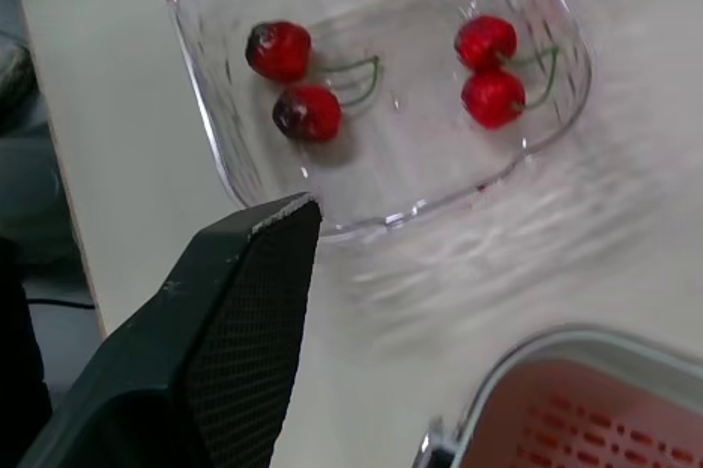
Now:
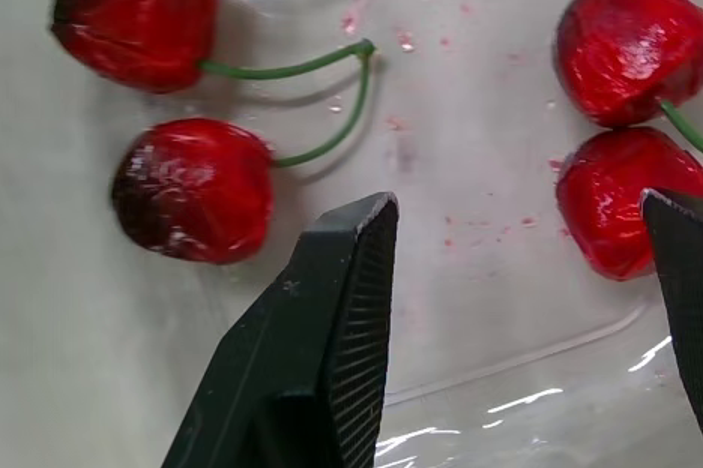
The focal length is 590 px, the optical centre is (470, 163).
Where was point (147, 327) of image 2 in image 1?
[282, 188]
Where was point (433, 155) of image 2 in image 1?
[408, 100]
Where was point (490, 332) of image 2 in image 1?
[441, 170]
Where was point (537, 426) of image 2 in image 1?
[468, 208]
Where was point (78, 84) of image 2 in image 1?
[246, 89]
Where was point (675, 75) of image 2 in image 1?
[499, 44]
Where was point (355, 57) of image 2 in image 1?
[371, 63]
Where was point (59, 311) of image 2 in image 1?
[239, 186]
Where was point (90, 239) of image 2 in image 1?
[253, 153]
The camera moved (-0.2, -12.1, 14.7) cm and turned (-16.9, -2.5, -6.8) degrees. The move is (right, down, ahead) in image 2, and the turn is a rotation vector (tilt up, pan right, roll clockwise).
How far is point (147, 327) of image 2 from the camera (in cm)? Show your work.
In image 1: (282, 188)
Lens distortion: small
Corrected for the turn = (282, 188) rotated by (16.9, 2.5, 6.8) degrees = (313, -10)
Shift in y = -10 − 327 = -337 px
Pixels from centre = -10 − 163 = -173 px
Depth = (focal length × move down − pixels from centre × move ahead) / shift = (590 × (-12.1) − (-173) × 14.7) / (-337) = (-7139 − (-2543.1)) / (-337) = -4595.9 / (-337) = 13.6 cm
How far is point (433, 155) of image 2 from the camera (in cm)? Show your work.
In image 1: (408, 100)
Lens distortion: small
Corrected for the turn = (408, 100) rotated by (16.9, 2.5, 6.8) degrees = (449, -93)
Shift in y = -93 − 155 = -248 px
Pixels from centre = -93 − 163 = -256 px
Depth = (focal length × move down − pixels from centre × move ahead) / shift = (590 × (-12.1) − (-256) × 14.7) / (-248) = (-7139 − (-3763.2)) / (-248) = -3375.8 / (-248) = 13.6 cm
